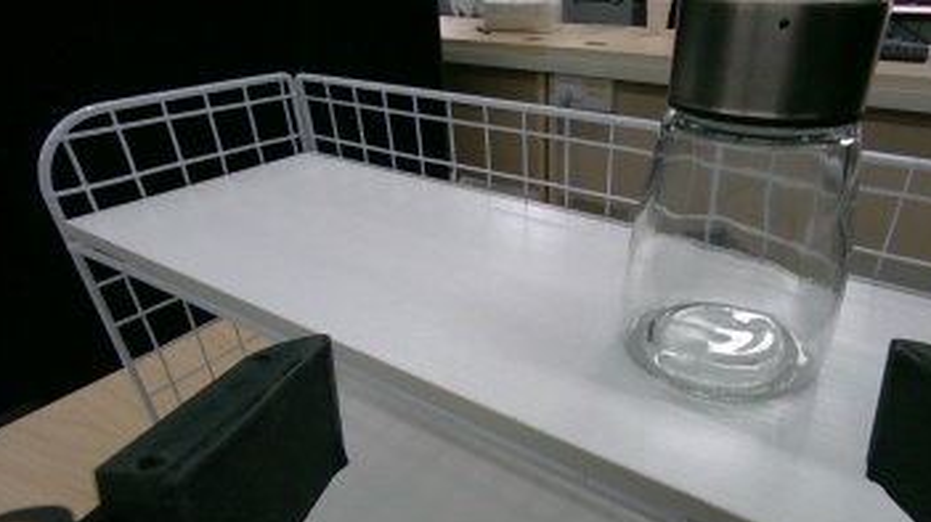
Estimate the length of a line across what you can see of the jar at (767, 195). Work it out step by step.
Actual size ~ 5.5 cm
Opposite edges: (647, 178), (852, 208)
Apparent size = sqrt((852 - 647)**2 + (208 - 178)**2) = 207 px
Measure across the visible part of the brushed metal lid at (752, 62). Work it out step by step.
Actual size ~ 4.6 cm
Opposite edges: (675, 62), (876, 62)
Apparent size = 876 - 675 = 201 px
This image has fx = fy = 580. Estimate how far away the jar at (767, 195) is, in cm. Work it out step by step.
Distance = focal length * actual size / apparent size = 580 * 5.5 / 207 = 15.4 cm
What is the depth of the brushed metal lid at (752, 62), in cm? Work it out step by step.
Distance = focal length * actual size / apparent size = 580 * 4.6 / 201 = 13.3 cm
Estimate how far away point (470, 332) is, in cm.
20.3
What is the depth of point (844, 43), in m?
0.127
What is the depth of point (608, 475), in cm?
15.4
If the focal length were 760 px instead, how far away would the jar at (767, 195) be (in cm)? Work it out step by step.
Distance = focal length * actual size / apparent size = 760 * 5.5 / 207 = 20.2 cm
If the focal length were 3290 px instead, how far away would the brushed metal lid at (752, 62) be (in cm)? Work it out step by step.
Distance = focal length * actual size / apparent size = 3290 * 4.6 / 201 = 75.3 cm
